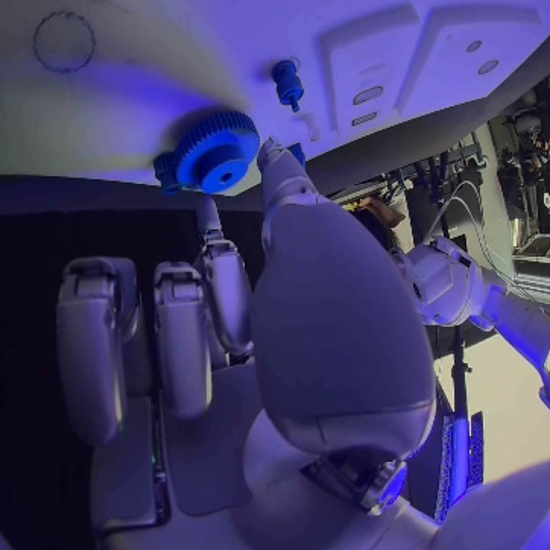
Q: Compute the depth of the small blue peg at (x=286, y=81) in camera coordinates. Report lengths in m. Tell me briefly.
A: Roughly 0.083 metres.
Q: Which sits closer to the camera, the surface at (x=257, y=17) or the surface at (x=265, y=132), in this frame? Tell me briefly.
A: The surface at (x=257, y=17), by the look of it.
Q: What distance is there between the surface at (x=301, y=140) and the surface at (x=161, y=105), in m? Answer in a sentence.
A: The distance is about 0.137 metres.
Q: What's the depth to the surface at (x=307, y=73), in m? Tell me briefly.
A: 0.092 metres, roughly.
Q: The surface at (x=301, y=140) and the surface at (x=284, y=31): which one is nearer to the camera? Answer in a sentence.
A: The surface at (x=284, y=31) is nearer the lens.
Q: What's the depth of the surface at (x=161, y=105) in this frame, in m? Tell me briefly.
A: 0.078 metres.
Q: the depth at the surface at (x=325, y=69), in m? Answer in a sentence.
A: That's 0.089 metres.
